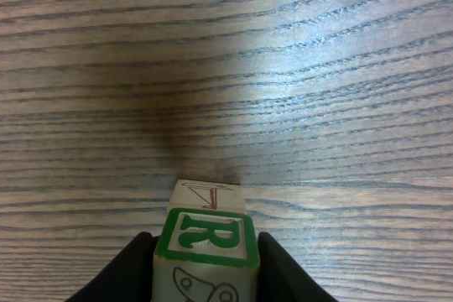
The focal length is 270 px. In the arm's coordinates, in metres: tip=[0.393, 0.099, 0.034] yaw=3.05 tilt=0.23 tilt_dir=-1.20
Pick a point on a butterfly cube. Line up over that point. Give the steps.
Butterfly cube: at (206, 258)
Spot straight below the gripper: (194, 248)
Offset right in the image ≈ 0.005 m
Offset up in the image ≈ 0.009 m (measured parallel to the ground, though from here the point appears below the landing spot)
Image right, in the arm's axes = (cos(yaw), sin(yaw)) = (cos(3.05), sin(3.05)) = (-0.996, 0.091)
Image up, in the arm's axes = (-sin(yaw), cos(yaw)) = (-0.091, -0.996)
Move = offset right × image right + offset up × image up = 0.005 × (-0.996, 0.091) + 0.009 × (-0.091, -0.996) = (-0.006, -0.009) m
New position = tip + move = (0.393, 0.099) + (-0.006, -0.009) = (0.387, 0.090) m
Length of the move = √((-0.006)² + (-0.009)²) = 0.011 m
Lined up to begin with (within 0.02 m)? 0.011 < 0.02, so yes
